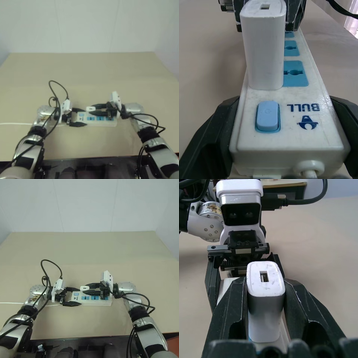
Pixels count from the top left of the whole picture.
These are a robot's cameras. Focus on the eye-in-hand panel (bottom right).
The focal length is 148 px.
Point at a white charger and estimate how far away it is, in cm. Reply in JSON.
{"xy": [265, 302], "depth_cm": 8.2}
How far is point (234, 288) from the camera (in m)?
0.08
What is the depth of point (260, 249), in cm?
16.4
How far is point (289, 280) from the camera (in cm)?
9.1
